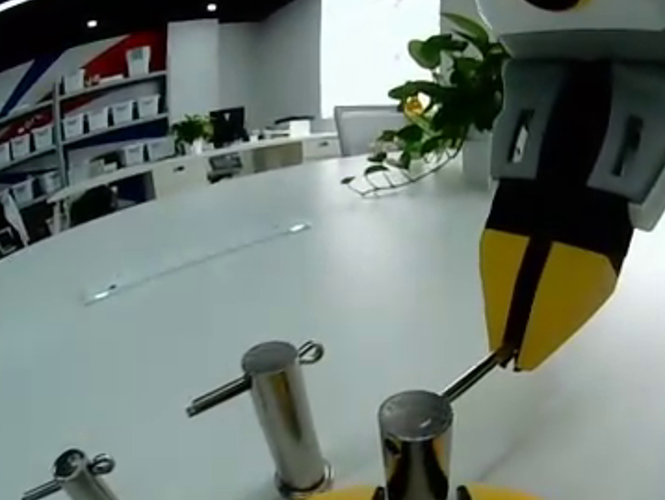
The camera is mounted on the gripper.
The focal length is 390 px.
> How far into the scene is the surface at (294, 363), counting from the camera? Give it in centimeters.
The camera is 12.0 cm from the surface at (294, 363).
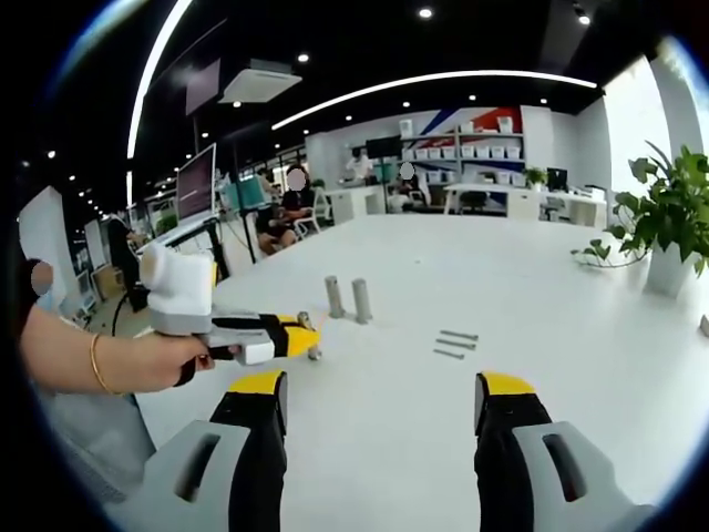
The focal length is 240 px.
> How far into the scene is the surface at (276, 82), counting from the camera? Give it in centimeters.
The camera is 217.1 cm from the surface at (276, 82).
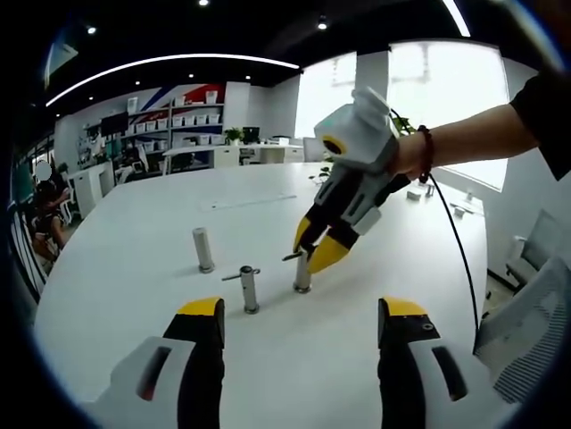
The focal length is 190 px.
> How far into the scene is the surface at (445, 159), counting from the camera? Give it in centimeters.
The camera is 16.4 cm from the surface at (445, 159).
